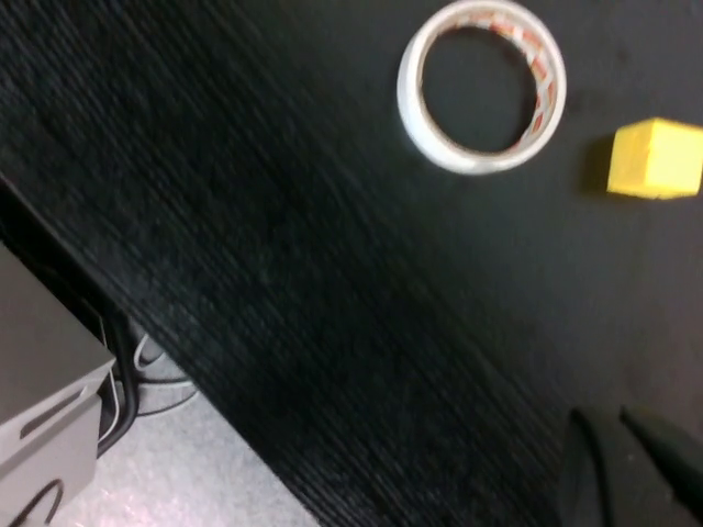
lens-to-point at (434,227) distance: 39.0 cm.
depth of the tape roll at pixel (482,87): 40.1 cm.
range to the point at (313,87): 36.8 cm.
